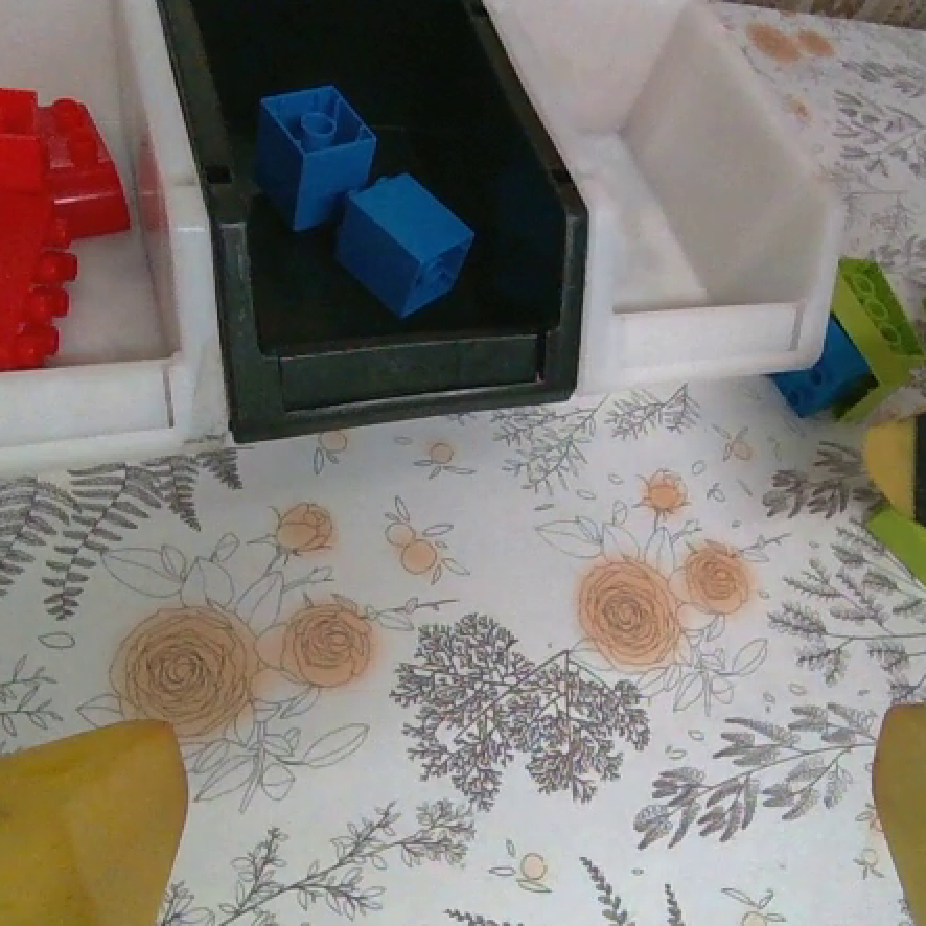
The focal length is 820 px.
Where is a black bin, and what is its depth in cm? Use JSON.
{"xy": [396, 28], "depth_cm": 32.6}
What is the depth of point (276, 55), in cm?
31.6
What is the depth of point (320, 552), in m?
0.266
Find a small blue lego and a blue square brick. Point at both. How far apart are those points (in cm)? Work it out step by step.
Small blue lego: pixel (312, 143), depth ~ 30.0 cm
Blue square brick: pixel (820, 387), depth ~ 35.1 cm
Difference in the image plane ~ 22.4 cm
Depth difference = 35.1 - 30.0 = 5.1 cm
Total distance = sqrt(difference in the image plane**2 + depth difference**2) = sqrt(22.4**2 + 5.1**2) = 23.0 cm
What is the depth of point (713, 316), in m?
0.312
